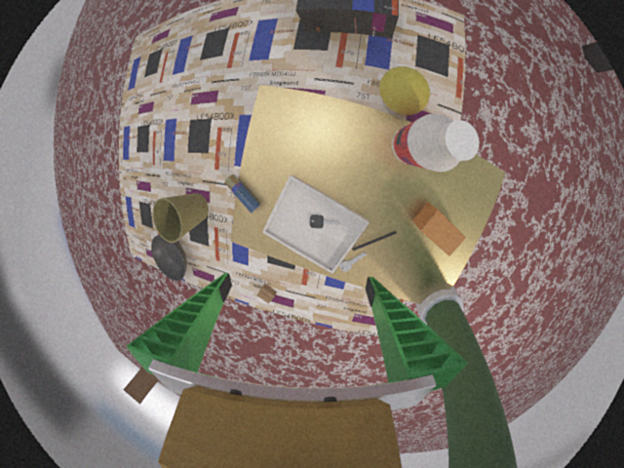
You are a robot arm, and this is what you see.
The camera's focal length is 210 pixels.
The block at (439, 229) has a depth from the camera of 0.254 m.
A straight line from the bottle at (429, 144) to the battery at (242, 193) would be 0.270 m long.
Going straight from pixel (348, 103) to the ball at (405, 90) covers 0.094 m.
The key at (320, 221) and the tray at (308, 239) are 0.038 m apart.
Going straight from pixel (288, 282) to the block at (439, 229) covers 0.273 m.
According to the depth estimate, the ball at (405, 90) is 0.187 m from the camera.
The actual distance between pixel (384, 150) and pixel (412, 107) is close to 0.081 m.
